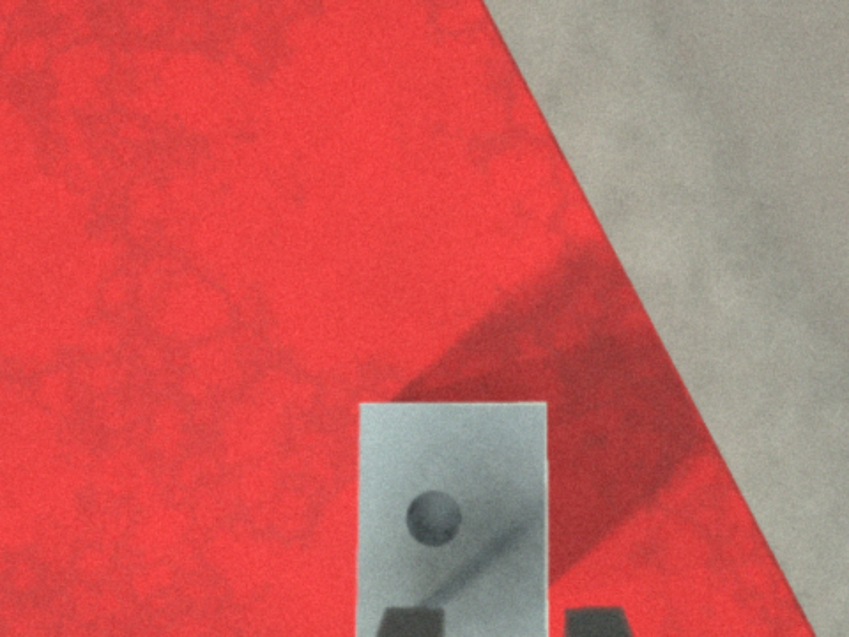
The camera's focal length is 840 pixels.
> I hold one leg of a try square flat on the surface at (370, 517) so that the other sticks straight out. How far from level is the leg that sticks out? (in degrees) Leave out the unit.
90
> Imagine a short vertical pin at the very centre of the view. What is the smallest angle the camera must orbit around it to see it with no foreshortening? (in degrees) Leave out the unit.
83
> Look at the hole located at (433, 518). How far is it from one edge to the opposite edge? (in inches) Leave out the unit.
0.5
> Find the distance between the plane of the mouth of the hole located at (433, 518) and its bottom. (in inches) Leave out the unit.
1.0
